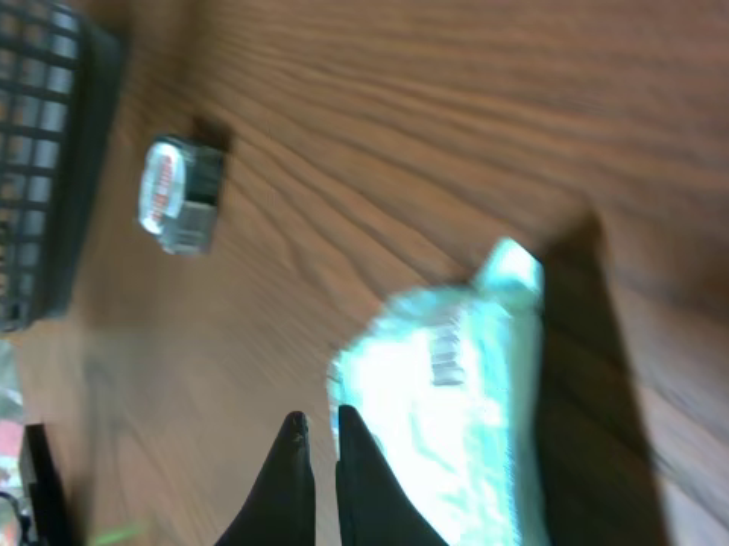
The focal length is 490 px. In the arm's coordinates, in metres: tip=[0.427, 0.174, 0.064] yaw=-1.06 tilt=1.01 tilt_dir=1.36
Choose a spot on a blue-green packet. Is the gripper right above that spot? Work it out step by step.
Blue-green packet: pixel (438, 372)
Spot straight below the gripper: (452, 428)
Error right in the picture ~ -0.004 m
Error up in the picture ~ 0.014 m
Picture right, in the arm's axes = (cos(yaw), sin(yaw)) = (cos(-1.06), sin(-1.06)) = (0.489, -0.872)
Picture up, in the arm's axes = (-sin(yaw), cos(yaw)) = (0.872, 0.489)
Move = error right * picture right + error up * picture up = -0.004 * (0.489, -0.872) + 0.014 * (0.872, 0.489) = (0.010, 0.010) m
New position = tip + move = (0.427, 0.174) + (0.010, 0.010) = (0.437, 0.184) m
Length of the move = sqrt(0.010**2 + 0.010**2) = 0.014 m
Lined up (within 0.02 m)? 0.014 < 0.02, so yes
